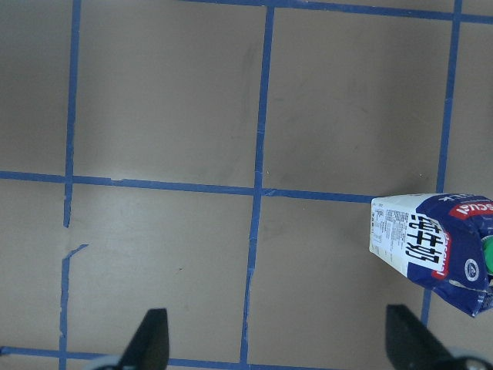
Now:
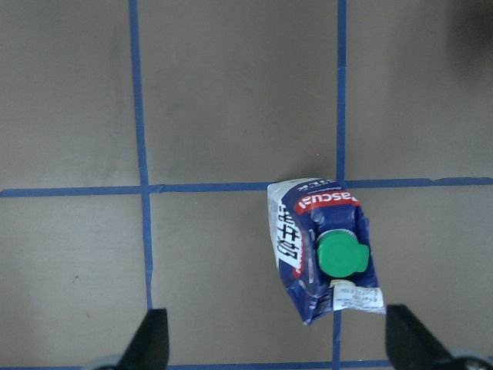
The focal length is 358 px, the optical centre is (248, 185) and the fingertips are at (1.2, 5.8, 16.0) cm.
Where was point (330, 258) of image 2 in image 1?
[491, 260]
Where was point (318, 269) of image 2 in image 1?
[486, 268]
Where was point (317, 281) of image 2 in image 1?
[485, 279]
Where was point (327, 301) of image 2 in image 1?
[490, 297]
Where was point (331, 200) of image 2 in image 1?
[487, 210]
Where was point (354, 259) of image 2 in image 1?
out of view
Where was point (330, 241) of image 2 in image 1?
out of view
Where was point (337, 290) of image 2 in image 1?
out of view
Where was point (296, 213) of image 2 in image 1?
[453, 218]
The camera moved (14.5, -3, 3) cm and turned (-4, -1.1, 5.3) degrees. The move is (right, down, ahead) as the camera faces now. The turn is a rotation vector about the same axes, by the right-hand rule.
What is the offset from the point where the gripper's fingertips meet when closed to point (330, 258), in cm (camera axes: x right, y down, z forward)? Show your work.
Same point in image 1: (491, 260)
Lens distortion: small
Corrected for the turn = (491, 260) rotated by (4, 1.1, -5.3) degrees = (503, 212)
Parallax in x = 503 - 330 = 173 px
Pixels from centre = 503 - 248 = 255 px
Depth = (focal length * move right - pixels from centre * move ahead) / parallax = (358 * 14.5 - 255 * 3) / 173 = (5191 - 765) / 173 = 4426 / 173 = 25.6 cm
Right of the camera = (x - centre x) * depth / focal length = (330 - 248) * 25.6 / 358 = 5.9 cm
Down from the camera = (y - centre y) * depth / focal length = (258 - 185) * 25.6 / 358 = 5.2 cm
From the fingertips = (right, down, depth) - fingertips = (5.9, 5.2, 25.6) - (1.2, 5.8, 16.0) = (4.7, -0.6, 9.6) cm
Between the fingers? no
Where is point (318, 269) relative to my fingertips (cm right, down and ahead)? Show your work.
Same point in image 1: (486, 268)
Lens distortion: small
Corrected for the turn = (486, 268) rotated by (4, 1.1, -5.3) degrees = (499, 220)
Parallax in x = 499 - 318 = 181 px
Pixels from centre = 499 - 248 = 251 px
Depth = (focal length * move right - pixels from centre * move ahead) / parallax = (358 * 14.5 - 251 * 3) / 181 = (5191 - 753) / 181 = 4438 / 181 = 24.5 cm
Right of the camera = (x - centre x) * depth / focal length = (318 - 248) * 24.5 / 358 = 4.8 cm
Down from the camera = (y - centre y) * depth / focal length = (269 - 185) * 24.5 / 358 = 5.7 cm
From the fingertips = (right, down, depth) - fingertips = (4.8, 5.7, 24.5) - (1.2, 5.8, 16.0) = (3.6, -0.1, 8.5) cm
Between the fingers? no
